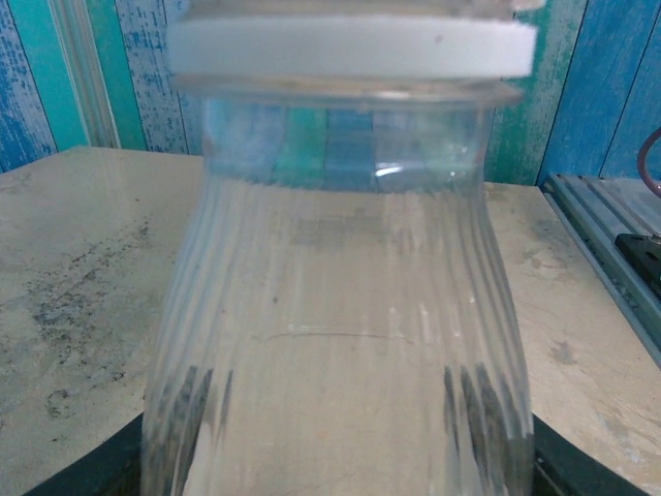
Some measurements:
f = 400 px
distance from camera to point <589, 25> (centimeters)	49.1
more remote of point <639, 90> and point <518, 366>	point <639, 90>
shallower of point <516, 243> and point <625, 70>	point <516, 243>
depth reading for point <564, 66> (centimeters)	51.6
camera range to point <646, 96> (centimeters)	51.5
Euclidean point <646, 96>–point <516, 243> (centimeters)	31.4
